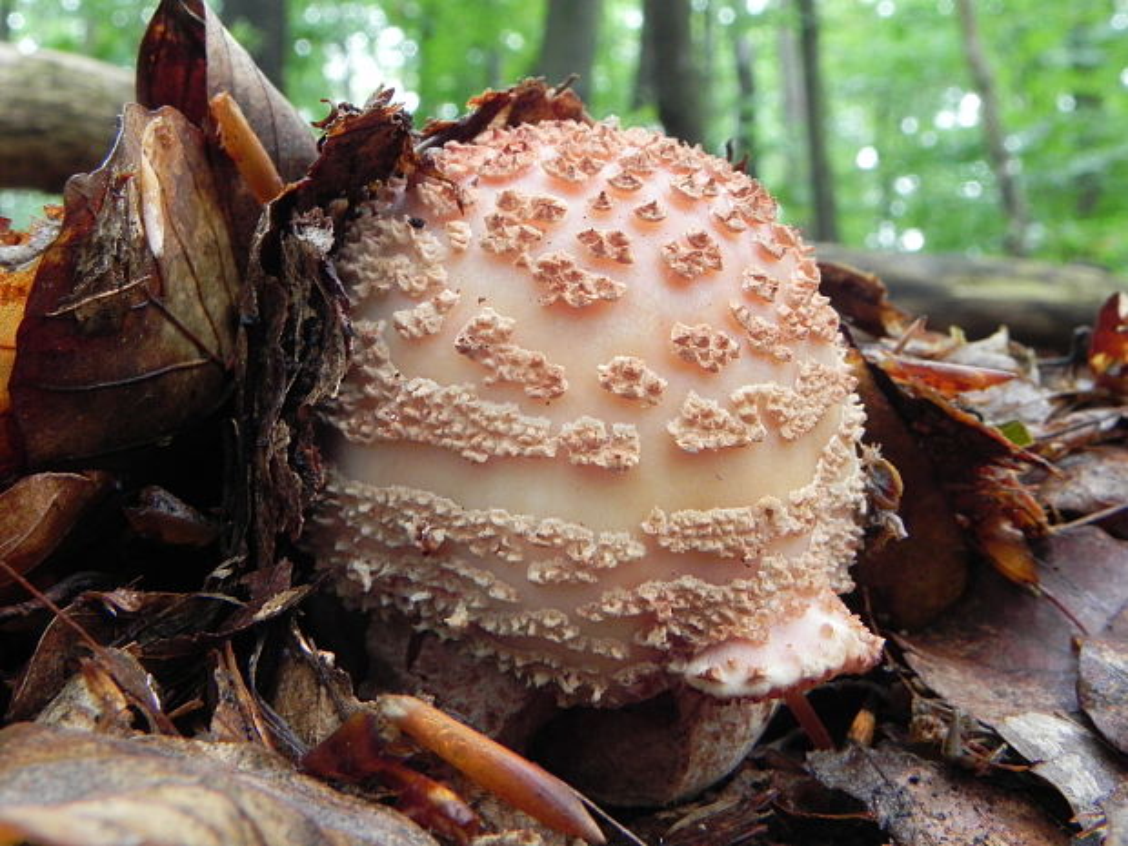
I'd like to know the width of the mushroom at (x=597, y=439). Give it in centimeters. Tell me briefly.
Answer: Close to 6.4 centimeters.
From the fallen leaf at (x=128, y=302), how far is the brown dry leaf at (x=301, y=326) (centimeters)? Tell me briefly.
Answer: Best guess: 1.9 centimeters.
